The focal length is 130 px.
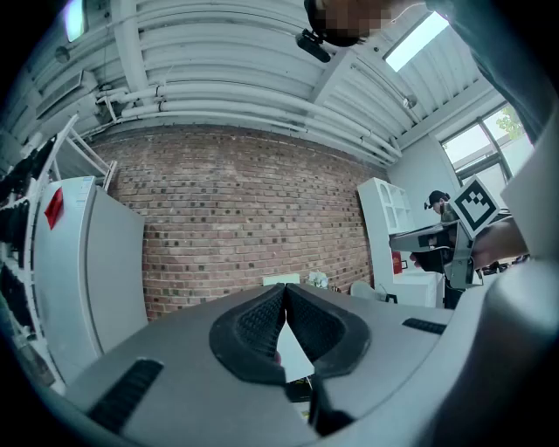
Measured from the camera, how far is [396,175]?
198.7 centimetres

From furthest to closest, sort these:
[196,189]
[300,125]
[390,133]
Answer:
[390,133], [300,125], [196,189]

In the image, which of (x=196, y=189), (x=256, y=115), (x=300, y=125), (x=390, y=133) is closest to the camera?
(x=196, y=189)

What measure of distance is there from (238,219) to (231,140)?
821 millimetres

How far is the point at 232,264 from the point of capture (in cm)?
90.6

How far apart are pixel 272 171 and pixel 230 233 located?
27.08 inches

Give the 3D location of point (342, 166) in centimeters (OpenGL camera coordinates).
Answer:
(83.3, 74.2, -160.8)

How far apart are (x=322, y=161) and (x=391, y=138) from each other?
1652mm

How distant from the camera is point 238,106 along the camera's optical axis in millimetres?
958

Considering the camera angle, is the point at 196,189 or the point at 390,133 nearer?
the point at 196,189

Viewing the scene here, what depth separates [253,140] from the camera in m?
1.229

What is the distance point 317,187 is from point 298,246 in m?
0.671

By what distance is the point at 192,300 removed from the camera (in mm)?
745

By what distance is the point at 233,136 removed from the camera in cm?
116.2

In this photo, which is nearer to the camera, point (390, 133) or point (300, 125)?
point (300, 125)

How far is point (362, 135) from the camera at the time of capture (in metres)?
1.478

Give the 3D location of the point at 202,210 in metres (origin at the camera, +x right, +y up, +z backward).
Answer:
(-0.599, 0.080, -0.918)

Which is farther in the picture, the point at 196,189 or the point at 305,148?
the point at 305,148

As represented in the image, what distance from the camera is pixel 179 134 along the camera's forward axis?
3.188 feet

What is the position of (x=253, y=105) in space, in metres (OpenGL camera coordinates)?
(-0.258, 1.106, -1.003)

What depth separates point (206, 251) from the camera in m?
0.865

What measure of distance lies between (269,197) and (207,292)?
887 millimetres

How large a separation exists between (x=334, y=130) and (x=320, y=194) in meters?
0.836
